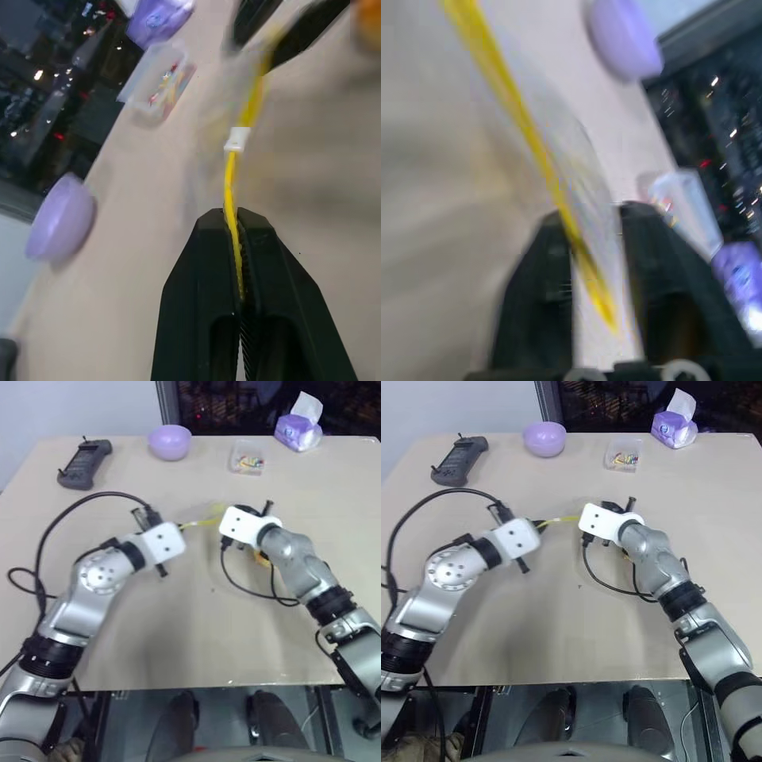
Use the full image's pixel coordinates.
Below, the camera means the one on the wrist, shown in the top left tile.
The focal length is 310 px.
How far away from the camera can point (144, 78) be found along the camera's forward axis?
0.479 metres

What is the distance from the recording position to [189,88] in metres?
0.404

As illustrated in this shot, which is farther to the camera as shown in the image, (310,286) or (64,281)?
(64,281)

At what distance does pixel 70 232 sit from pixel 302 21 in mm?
351

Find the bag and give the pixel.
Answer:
(242, 143)

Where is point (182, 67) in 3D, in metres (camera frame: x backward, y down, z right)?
(-0.419, -0.164, -0.010)

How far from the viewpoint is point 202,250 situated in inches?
2.80

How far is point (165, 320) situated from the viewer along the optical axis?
2.38 inches

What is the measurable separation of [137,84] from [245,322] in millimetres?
465

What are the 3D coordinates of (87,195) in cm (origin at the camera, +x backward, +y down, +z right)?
(-43.2, 0.7, -14.0)

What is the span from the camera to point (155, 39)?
0.559 m

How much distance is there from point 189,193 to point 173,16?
0.382m

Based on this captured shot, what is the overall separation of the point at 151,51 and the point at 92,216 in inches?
10.38

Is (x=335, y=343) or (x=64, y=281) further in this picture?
(x=64, y=281)

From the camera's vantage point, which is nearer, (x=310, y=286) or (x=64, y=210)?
(x=310, y=286)

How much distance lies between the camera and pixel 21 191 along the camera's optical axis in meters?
0.679

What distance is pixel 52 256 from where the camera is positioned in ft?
1.362

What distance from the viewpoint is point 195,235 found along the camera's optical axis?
7.8 cm
